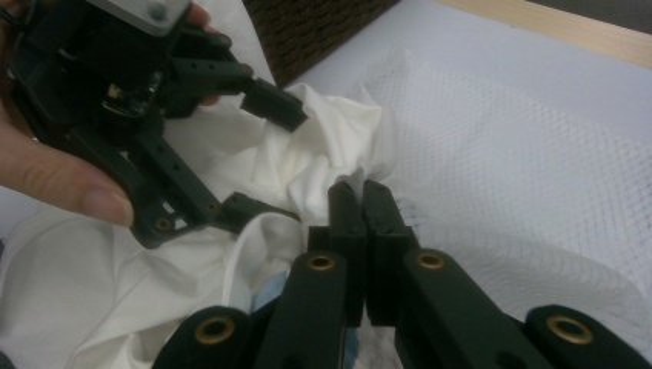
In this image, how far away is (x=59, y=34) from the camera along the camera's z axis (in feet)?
0.410

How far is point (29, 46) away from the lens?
0.419 feet

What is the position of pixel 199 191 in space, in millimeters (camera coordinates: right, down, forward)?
(-54, 3, 144)

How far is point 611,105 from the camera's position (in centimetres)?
28.3

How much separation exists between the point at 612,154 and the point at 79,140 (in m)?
0.345

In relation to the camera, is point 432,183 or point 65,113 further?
point 432,183

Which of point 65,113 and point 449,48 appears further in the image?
point 449,48

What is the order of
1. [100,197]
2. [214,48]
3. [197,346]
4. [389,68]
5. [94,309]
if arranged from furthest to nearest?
[389,68] > [94,309] > [214,48] > [100,197] > [197,346]

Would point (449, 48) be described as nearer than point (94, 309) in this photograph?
No

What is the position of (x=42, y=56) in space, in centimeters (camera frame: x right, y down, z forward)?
(-10.9, -5.0, 12.8)

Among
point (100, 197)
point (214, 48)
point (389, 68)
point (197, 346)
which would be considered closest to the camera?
point (197, 346)

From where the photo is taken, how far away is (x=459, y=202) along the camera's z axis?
9.75 inches

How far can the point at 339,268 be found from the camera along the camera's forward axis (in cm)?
7.0

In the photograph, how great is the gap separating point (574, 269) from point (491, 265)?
4.9cm

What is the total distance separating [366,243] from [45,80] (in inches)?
5.44

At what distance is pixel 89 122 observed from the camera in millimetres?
138

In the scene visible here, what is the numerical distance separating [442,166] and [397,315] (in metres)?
0.209

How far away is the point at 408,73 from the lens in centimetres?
33.1

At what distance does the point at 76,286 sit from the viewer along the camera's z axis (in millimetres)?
236

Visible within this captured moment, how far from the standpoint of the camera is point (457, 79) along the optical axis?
0.319 meters

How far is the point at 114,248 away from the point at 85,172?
0.142 m

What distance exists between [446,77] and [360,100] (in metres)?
0.088

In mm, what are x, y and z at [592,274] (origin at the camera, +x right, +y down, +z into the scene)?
(166, 55, 205)
